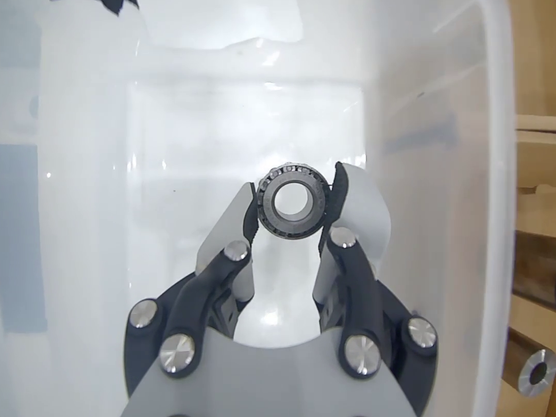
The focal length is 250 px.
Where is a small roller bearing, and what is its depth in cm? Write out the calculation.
Position in the image: (274, 221)
Edge pixels: (286, 238), (296, 164)
Span in the image = sqrt((296 - 286)**2 + (238 - 164)**2) = 75 px
Actual span ~ 3.7 cm
Depth = focal length * actual span / span in the image = 250 * 3.7 / 75 = 12.3 cm
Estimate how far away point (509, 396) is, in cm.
20.2
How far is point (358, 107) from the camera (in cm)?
18.1
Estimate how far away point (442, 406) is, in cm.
11.1
